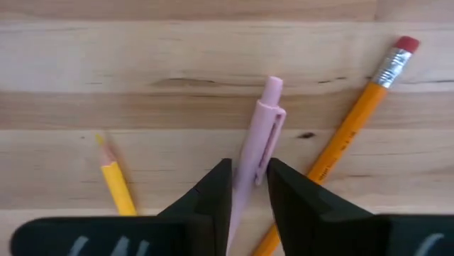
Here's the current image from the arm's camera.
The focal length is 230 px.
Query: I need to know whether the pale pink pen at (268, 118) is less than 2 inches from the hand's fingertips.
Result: yes
